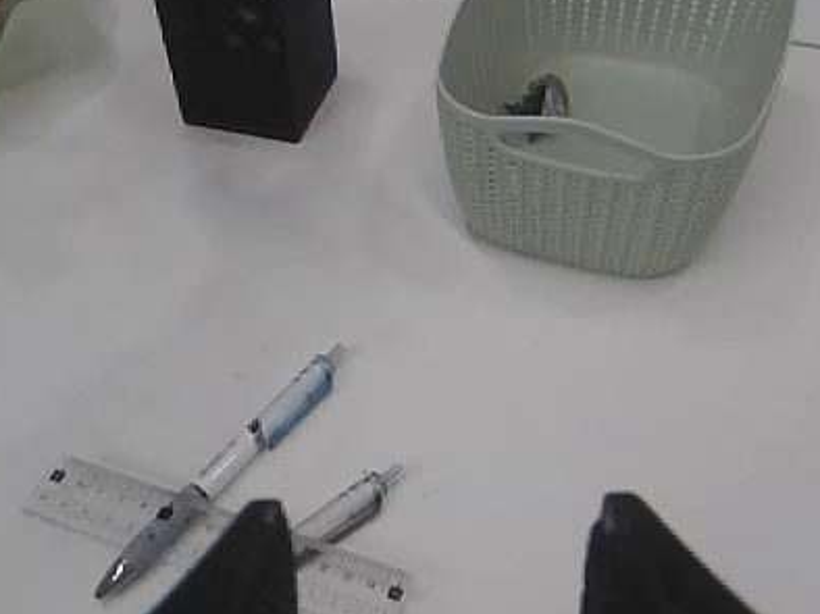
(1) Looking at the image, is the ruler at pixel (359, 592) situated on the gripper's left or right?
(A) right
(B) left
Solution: B
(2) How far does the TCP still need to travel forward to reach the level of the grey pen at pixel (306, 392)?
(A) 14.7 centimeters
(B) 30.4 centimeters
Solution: B
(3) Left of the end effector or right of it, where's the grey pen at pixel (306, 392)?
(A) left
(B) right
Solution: A
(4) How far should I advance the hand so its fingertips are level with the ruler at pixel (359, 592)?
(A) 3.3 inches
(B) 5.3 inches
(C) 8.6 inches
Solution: C
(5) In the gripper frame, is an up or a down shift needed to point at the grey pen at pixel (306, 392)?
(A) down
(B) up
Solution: A
